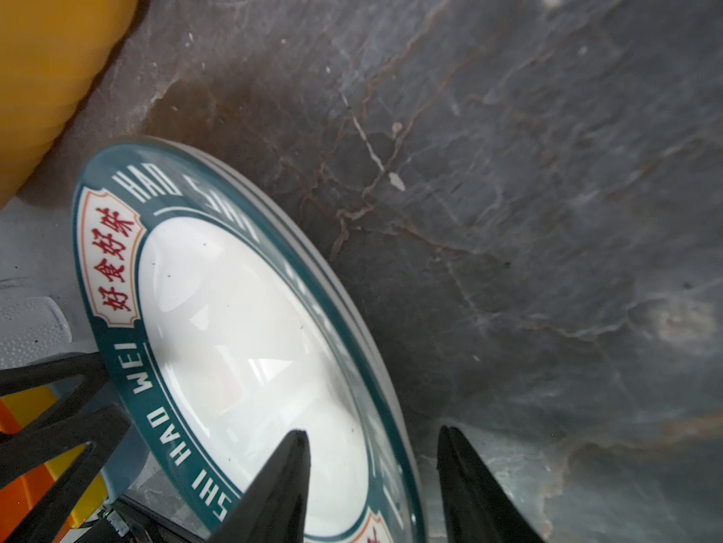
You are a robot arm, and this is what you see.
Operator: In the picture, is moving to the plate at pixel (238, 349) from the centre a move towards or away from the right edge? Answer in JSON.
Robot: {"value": "away from"}
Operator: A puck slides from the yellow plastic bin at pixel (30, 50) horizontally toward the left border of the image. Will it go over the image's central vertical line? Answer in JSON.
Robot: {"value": "no"}
